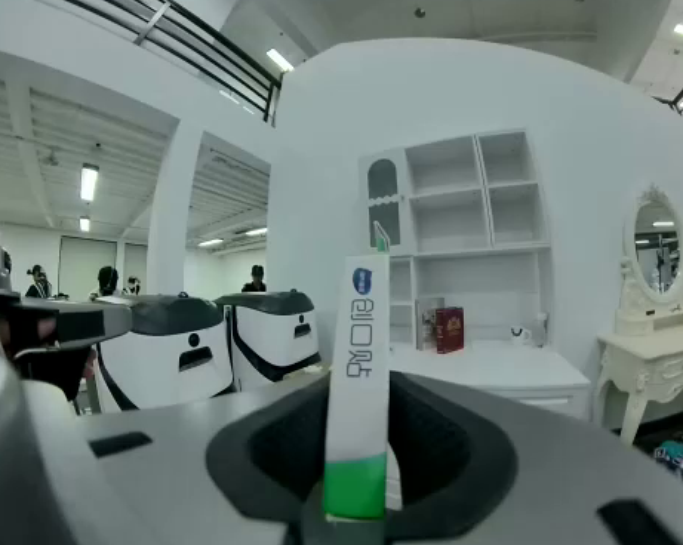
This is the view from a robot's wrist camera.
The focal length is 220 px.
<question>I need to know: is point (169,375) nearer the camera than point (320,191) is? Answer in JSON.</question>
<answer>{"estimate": true}</answer>
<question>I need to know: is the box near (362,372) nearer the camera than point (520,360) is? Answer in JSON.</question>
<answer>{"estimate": true}</answer>
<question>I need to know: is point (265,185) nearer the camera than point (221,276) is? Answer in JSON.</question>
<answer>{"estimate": true}</answer>
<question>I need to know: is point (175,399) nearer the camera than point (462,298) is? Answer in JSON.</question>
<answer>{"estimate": true}</answer>
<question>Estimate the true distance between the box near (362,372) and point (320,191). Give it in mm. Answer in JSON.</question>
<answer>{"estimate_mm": 1857}</answer>
